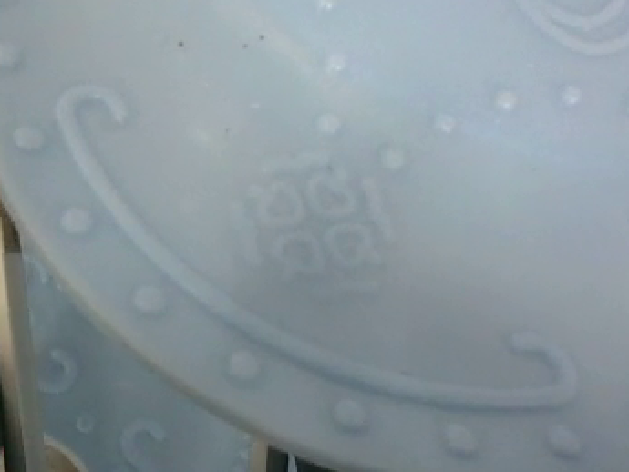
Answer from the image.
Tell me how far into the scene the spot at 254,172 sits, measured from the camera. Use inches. 3.1 in.
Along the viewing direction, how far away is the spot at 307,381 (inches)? 2.9 in.
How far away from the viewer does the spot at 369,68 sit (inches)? 3.4 in.
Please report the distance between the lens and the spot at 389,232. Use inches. 3.2 in.
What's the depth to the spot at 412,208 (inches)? 3.2 in.
